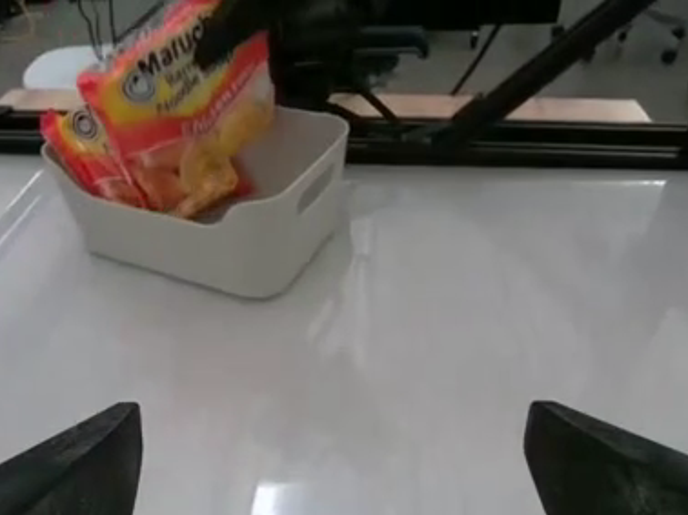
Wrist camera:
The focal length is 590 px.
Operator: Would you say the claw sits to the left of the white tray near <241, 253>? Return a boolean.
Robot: False
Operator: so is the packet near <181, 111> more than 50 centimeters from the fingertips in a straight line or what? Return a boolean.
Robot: False
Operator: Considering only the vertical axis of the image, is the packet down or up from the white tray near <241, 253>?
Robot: Up.
